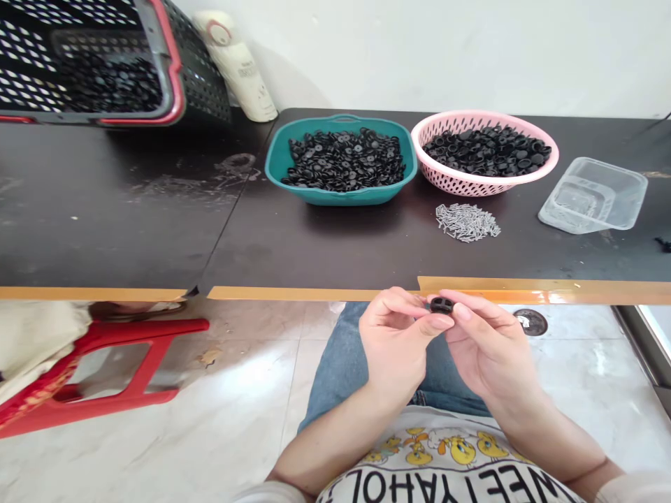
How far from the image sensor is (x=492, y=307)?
0.163 m

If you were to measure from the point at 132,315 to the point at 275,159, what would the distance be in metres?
1.072

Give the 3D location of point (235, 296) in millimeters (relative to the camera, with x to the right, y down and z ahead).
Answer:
(-126, 79, 329)

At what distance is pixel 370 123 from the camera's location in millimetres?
372

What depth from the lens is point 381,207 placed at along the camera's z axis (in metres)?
0.373

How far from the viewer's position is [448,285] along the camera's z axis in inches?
11.16

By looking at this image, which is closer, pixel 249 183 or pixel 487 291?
pixel 487 291

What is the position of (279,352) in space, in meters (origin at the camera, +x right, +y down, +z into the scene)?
(-0.219, 0.567, 1.001)

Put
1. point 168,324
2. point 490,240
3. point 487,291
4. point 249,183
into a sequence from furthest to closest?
point 168,324 → point 249,183 → point 490,240 → point 487,291

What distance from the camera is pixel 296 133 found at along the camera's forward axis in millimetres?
391

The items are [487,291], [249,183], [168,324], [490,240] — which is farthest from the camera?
[168,324]

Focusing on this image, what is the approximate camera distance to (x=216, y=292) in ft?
1.113

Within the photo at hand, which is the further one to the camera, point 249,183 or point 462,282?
point 249,183

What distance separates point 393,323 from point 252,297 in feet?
0.674

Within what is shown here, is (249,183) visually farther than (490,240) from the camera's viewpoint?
Yes

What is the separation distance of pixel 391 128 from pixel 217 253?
0.381 metres

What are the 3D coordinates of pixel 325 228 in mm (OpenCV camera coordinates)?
(-12, -49, 367)

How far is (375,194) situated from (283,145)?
7.68 inches

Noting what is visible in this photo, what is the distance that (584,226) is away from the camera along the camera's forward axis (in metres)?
0.287

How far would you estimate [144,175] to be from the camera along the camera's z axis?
19.43 inches

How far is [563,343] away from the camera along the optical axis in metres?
0.827

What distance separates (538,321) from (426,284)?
1078mm

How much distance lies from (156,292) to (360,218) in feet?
1.022
